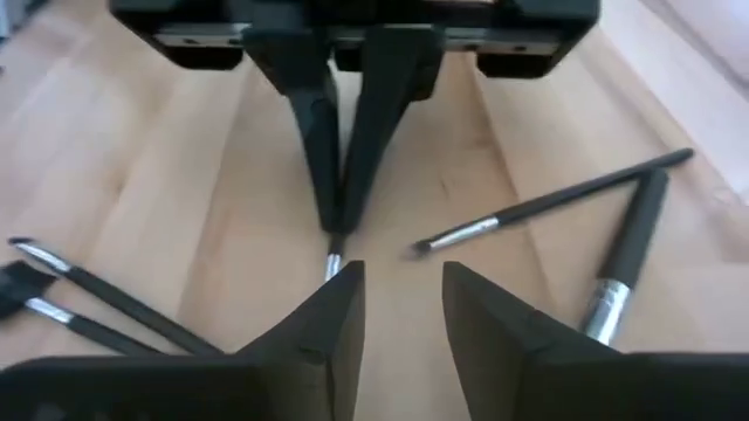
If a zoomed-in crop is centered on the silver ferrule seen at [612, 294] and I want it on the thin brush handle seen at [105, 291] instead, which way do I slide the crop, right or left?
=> left
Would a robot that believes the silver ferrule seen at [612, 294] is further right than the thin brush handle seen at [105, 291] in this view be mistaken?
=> no
